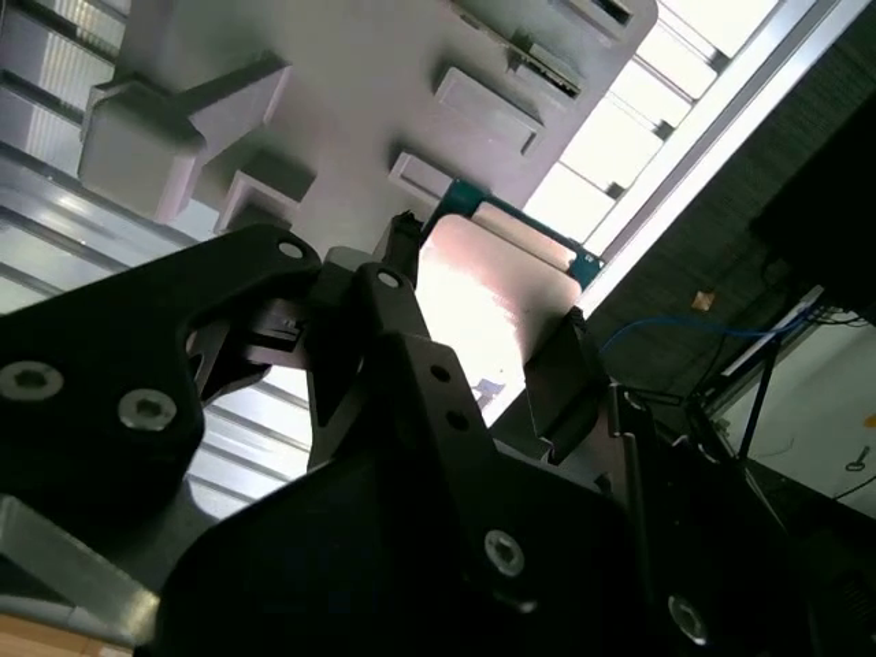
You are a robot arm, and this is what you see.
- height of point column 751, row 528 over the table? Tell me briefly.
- Point column 751, row 528 is 9.2 inches above the table.
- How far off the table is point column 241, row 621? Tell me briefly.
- Relative to the table, the height of point column 241, row 621 is 10.4 inches.
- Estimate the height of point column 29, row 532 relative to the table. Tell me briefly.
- Relative to the table, the height of point column 29, row 532 is 10.1 inches.
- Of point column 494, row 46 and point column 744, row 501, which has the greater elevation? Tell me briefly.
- Of point column 494, row 46 and point column 744, row 501, point column 744, row 501 is higher.
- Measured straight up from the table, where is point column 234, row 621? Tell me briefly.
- Point column 234, row 621 is 10.4 inches above the table.
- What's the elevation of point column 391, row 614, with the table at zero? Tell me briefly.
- Relative to the table, the height of point column 391, row 614 is 10.2 inches.
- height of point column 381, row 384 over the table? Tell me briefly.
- Point column 381, row 384 is 8.7 inches above the table.
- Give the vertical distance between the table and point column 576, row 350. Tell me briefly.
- Measured up from the table, point column 576, row 350 is at 7.0 inches.
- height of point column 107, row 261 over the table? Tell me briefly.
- Measured up from the table, point column 107, row 261 is at 0.0 inches.
